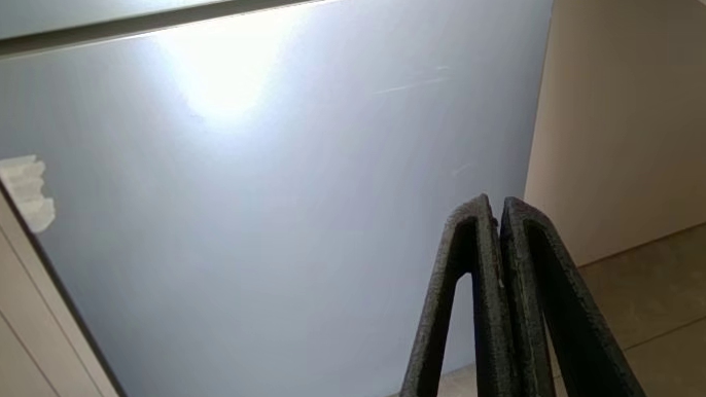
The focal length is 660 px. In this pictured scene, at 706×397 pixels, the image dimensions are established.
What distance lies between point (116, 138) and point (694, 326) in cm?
110.1

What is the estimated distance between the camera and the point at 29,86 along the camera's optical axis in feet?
2.114

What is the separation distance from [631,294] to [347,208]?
762mm

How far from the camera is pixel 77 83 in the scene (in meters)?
0.655

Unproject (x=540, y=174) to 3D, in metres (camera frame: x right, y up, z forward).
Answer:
(0.303, 0.041, 1.051)

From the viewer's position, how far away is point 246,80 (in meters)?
0.706

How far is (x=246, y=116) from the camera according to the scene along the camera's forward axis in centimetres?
73.0

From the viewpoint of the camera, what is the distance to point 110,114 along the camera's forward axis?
0.684 m

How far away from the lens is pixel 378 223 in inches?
35.17

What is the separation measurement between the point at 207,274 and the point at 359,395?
0.414 meters

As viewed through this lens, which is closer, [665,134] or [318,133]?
[318,133]

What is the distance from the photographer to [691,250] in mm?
1386

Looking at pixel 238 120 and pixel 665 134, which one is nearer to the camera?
pixel 238 120

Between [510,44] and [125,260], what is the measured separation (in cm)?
51.0

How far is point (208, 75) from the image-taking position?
689mm

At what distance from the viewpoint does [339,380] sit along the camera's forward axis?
1.084 m

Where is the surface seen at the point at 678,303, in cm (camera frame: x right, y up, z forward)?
(66.6, -21.3, 128.7)

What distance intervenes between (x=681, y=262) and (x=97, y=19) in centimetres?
122.1

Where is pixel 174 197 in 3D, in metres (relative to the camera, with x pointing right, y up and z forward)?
(-0.191, 0.000, 0.764)

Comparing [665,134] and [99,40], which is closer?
[99,40]
